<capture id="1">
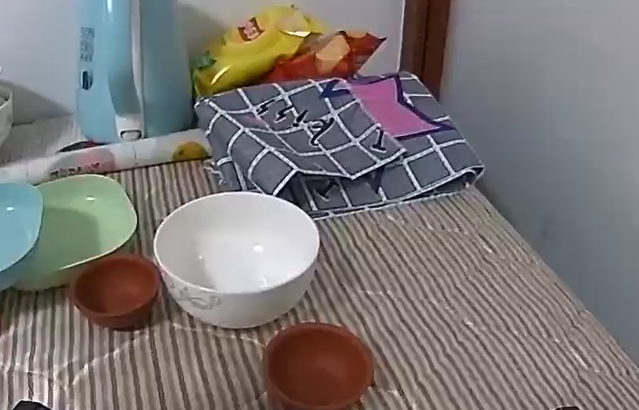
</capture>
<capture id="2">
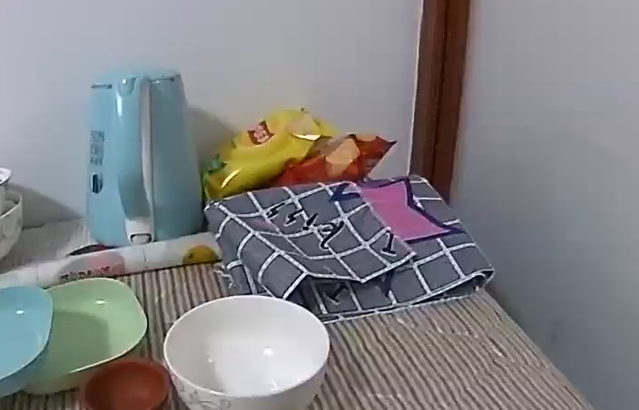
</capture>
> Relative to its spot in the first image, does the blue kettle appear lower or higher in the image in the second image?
Lower.
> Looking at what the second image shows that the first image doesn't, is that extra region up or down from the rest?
Up.
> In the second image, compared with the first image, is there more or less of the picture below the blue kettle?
Less.
